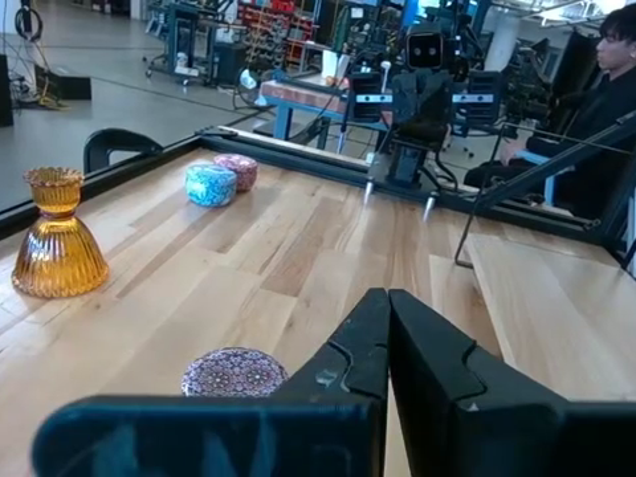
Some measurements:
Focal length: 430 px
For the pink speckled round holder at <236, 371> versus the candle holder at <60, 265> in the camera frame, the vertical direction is down.
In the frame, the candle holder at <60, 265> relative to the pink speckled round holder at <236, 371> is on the left.
